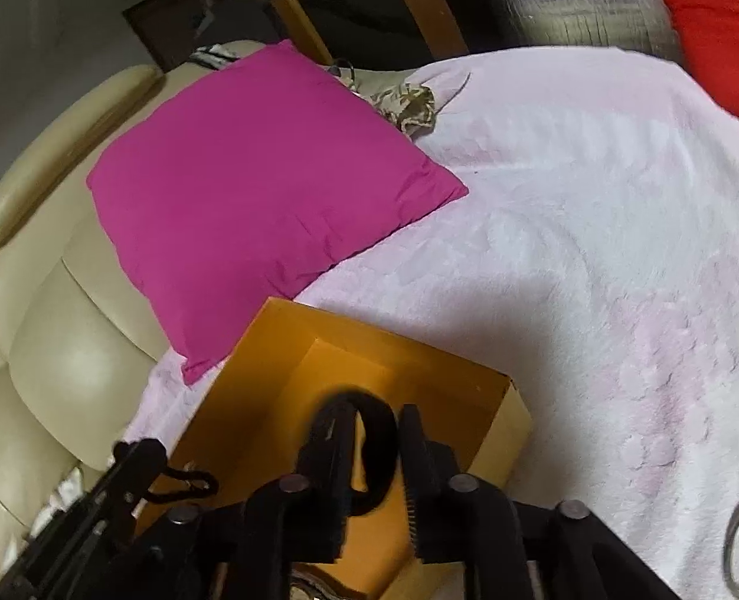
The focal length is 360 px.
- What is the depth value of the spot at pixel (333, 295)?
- 13.9 in.
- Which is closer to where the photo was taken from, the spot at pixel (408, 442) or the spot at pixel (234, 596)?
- The spot at pixel (234, 596).
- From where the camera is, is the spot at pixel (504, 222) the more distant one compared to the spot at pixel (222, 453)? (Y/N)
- Y.
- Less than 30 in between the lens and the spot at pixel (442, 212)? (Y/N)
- Y.
